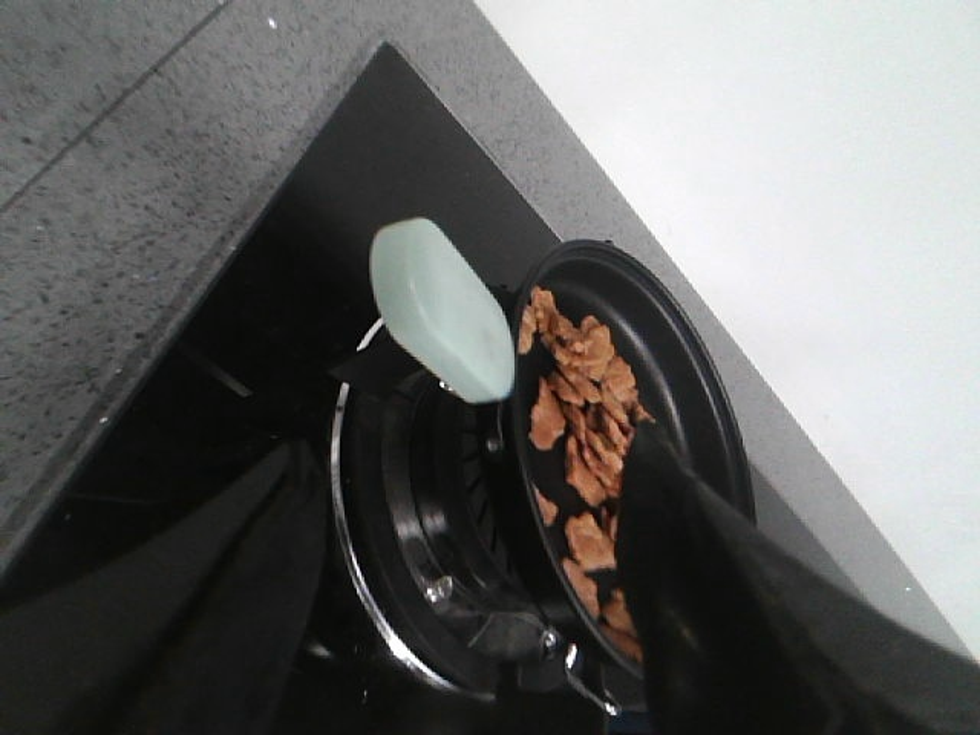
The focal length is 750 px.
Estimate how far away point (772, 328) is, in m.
0.595
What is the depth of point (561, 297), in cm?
31.1
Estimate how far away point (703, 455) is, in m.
0.351
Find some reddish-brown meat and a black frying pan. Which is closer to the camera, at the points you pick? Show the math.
Reddish-brown meat: at (545, 414), depth ≈ 27.4 cm
Black frying pan: at (590, 276), depth ≈ 31.5 cm
Compare the depths: 27.4 < 31.5
Answer: reddish-brown meat
